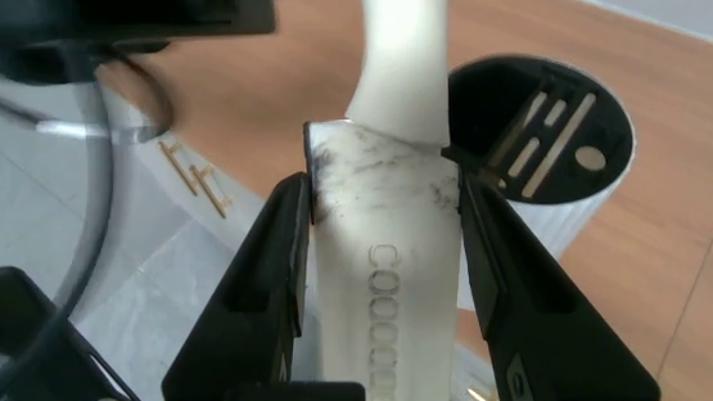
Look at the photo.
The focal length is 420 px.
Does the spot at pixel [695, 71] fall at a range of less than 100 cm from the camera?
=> Yep.
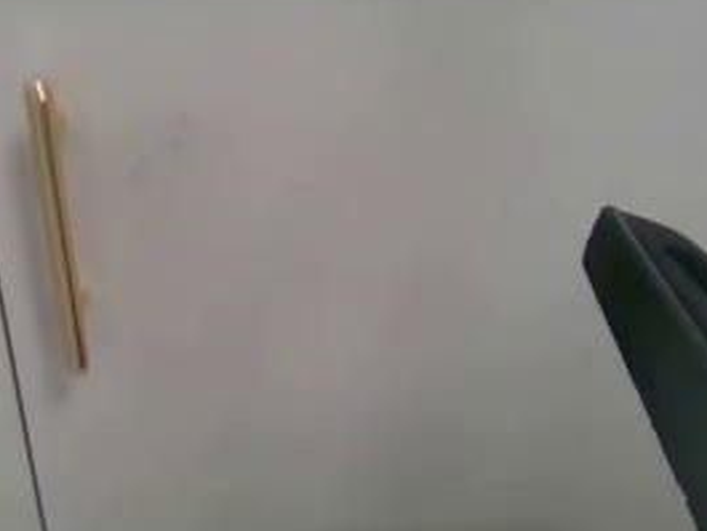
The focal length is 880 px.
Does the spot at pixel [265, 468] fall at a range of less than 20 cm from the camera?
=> Nope.
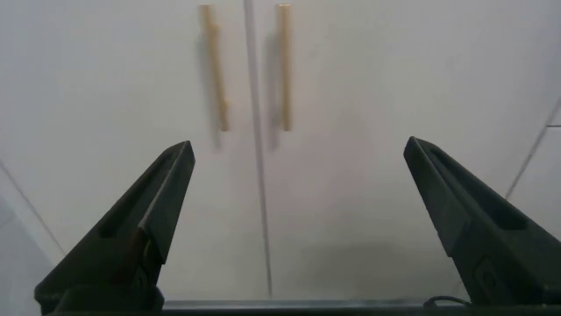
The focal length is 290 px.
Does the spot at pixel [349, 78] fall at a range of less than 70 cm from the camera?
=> Yep.
